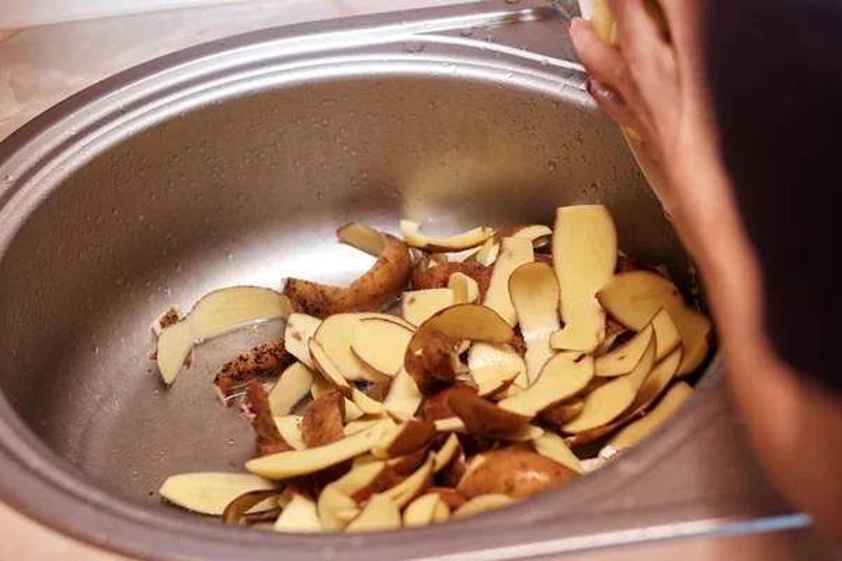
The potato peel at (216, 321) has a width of 0.02 m.
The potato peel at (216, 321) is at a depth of 0.72 m.
